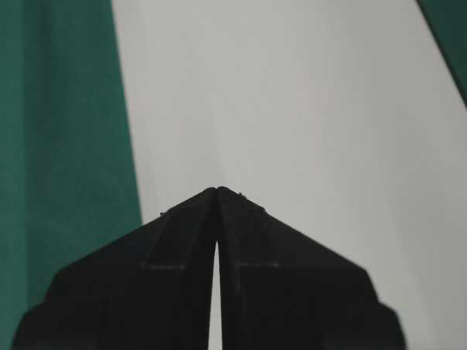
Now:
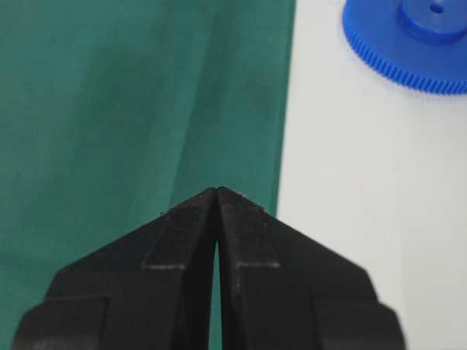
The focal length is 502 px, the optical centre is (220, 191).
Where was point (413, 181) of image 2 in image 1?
[254, 71]
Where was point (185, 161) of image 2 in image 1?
[31, 128]
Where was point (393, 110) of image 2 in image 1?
[222, 12]
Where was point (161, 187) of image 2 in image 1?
[14, 159]
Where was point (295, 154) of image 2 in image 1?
[142, 86]
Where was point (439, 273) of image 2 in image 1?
[294, 145]
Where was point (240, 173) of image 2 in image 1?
[88, 121]
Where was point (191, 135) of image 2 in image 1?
[31, 102]
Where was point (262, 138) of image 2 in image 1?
[102, 81]
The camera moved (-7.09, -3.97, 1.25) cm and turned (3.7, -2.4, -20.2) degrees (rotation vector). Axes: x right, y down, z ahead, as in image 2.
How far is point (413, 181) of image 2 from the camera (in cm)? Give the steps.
Match in image 1: (254, 71)
Lens distortion: small
Without the rotation = (254, 71) rotated by (-3.7, 2.4, 20.2) degrees = (308, 126)
Disparity in x = 308 − 413 = -105 px
Pixels from centre = 308 − 220 = 88 px
Depth = (focal length × move right − pixels from centre × move ahead) ÷ disparity = (502 × (-7.09) − 88 × 1.25) ÷ (-105) = (-3559.18 − 110) ÷ (-105) = -3669.18 ÷ (-105) = 34.9 cm
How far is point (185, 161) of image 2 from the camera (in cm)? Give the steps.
Match in image 1: (31, 128)
Lens distortion: small
Without the rotation = (31, 128) rotated by (-3.7, 2.4, 20.2) degrees = (83, 104)
Disparity in x = 83 − 185 = -102 px
Pixels from centre = 83 − 220 = -137 px
Depth = (focal length × move right − pixels from centre × move ahead) ÷ disparity = (502 × (-7.09) − (-137) × 1.25) ÷ (-102) = (-3559.18 − (-171.25)) ÷ (-102) = -3387.93 ÷ (-102) = 33.2 cm
